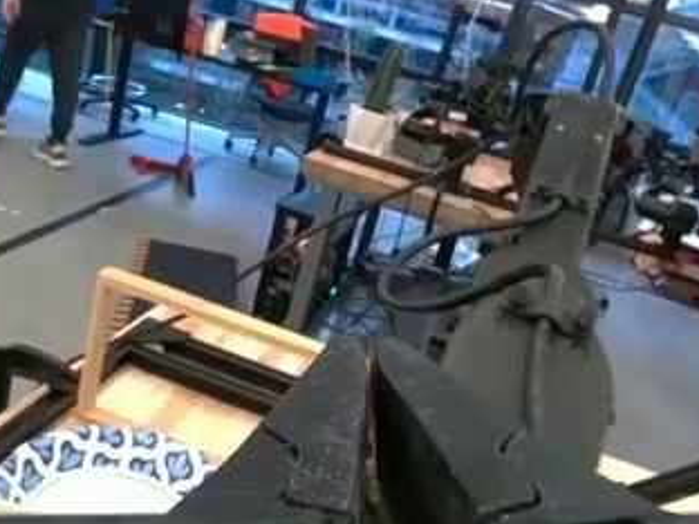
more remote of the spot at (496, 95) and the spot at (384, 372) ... The spot at (496, 95)
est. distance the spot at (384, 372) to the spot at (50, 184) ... 395cm
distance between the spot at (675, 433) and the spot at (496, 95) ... 174cm
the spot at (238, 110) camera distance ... 491cm
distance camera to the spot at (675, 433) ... 302cm
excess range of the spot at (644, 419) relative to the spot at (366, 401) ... 296cm
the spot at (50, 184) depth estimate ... 369cm
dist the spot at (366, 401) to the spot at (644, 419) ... 326cm
